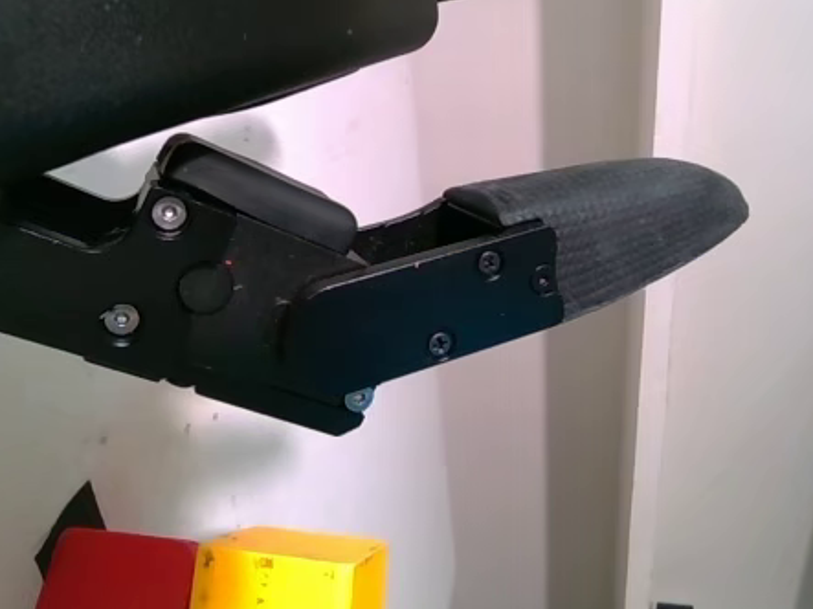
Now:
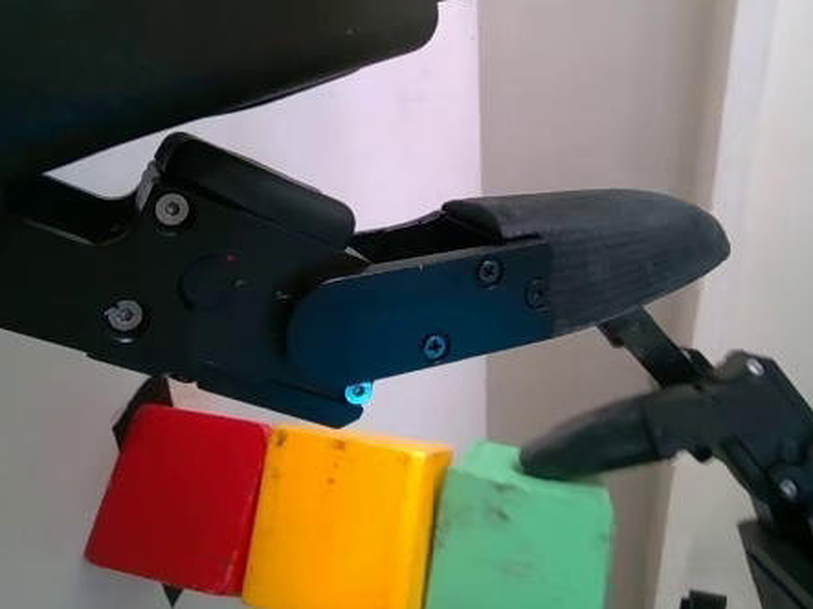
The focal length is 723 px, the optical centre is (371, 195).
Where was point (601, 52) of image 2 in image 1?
[538, 87]
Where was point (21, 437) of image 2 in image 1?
out of view
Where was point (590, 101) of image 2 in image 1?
[530, 135]
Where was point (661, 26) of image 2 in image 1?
[595, 61]
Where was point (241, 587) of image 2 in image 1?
out of view
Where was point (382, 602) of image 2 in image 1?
out of view
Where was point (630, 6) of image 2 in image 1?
[564, 42]
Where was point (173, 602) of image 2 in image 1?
out of view
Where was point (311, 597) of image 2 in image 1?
out of view
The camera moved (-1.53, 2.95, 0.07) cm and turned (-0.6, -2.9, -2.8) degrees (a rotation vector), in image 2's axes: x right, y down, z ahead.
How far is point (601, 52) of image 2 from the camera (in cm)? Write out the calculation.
Match in image 1: (538, 87)
Lens distortion: small
Corrected for the turn = (538, 87) rotated by (0.6, 2.9, 2.8) degrees = (583, 87)
Shift in y = 87 - 52 = 35 px
Pixels from centre = 87 - 195 = -108 px
Depth = (focal length * move down - pixels from centre * move ahead) / shift = (723 * 2.95 - (-108) * 0.07) / 35 = (2132.85 - (-7.56)) / 35 = 2140.41 / 35 = 61.2 cm
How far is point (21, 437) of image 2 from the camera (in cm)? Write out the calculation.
Match in image 1: out of view, so can't triangulate
Depth by eye: about 18.4 cm
